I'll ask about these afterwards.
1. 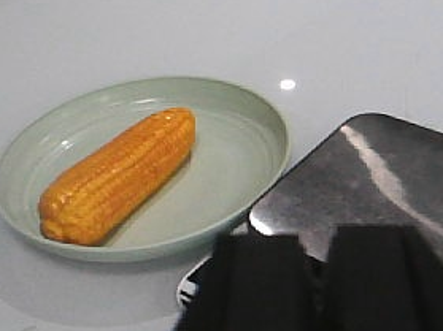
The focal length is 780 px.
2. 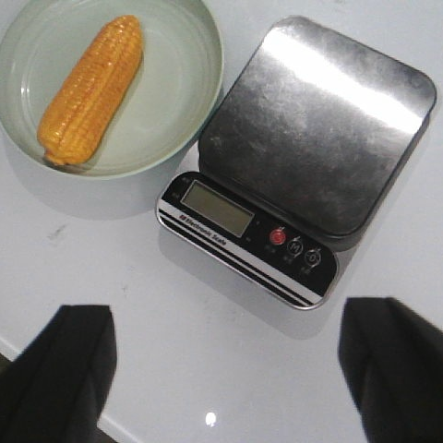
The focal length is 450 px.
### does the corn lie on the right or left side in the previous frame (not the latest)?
left

